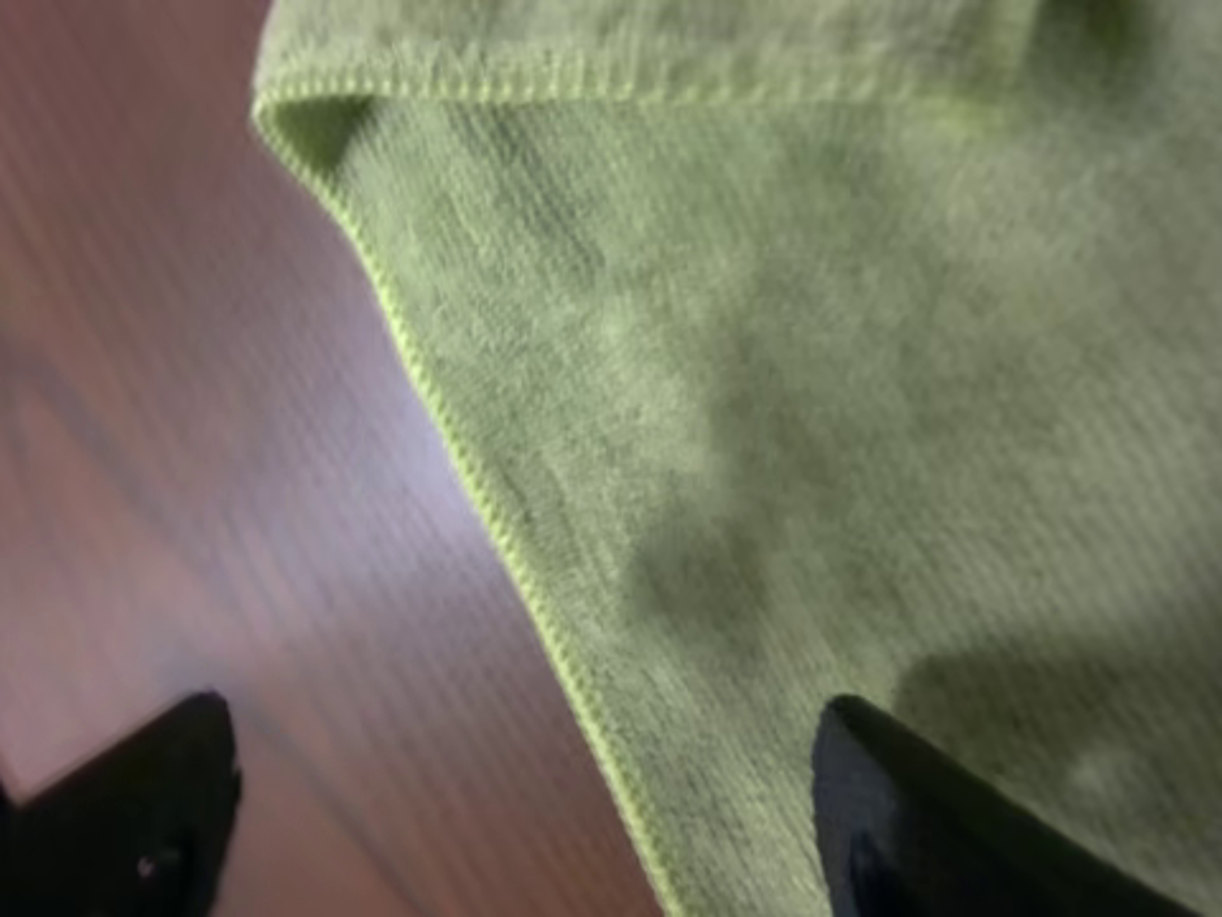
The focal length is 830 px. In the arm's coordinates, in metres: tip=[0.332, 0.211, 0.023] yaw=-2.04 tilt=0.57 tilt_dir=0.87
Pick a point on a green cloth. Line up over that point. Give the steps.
Green cloth: at (856, 271)
Going straight down, the gripper lands at: (634, 636)
Error right in the image ≈ 0.024 m
Error up in the image ≈ 0.054 m
Image right, in the arm's axes = (cos(yaw), sin(yaw)) = (cos(-2.04), sin(-2.04)) = (-0.452, -0.892)
Image up, in the arm's axes = (-sin(yaw), cos(yaw)) = (0.892, -0.452)
Move = error right × image right + error up × image up = 0.024 × (-0.452, -0.892) + 0.054 × (0.892, -0.452) = (0.037, -0.046) m
New position = tip + move = (0.332, 0.211) + (0.037, -0.046) = (0.369, 0.165) m
Length of the move = √(0.037² + (-0.046)²) = 0.059 m
Already lined up (within 0.02 m)? 0.059 ≥ 0.02, so no
